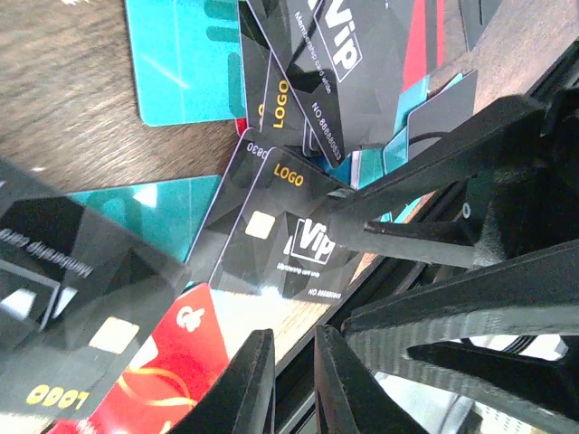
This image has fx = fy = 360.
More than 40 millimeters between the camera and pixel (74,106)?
yes
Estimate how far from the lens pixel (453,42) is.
Pixel (453,42) sits about 186 millimeters away.
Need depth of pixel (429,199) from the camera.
It's about 232 millimeters away.
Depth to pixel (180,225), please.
Around 107 millimeters.
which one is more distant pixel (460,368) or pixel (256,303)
Pixel (256,303).
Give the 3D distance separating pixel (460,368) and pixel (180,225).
It comes to 87 millimeters.
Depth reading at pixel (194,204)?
It's roughly 108 millimeters from the lens.
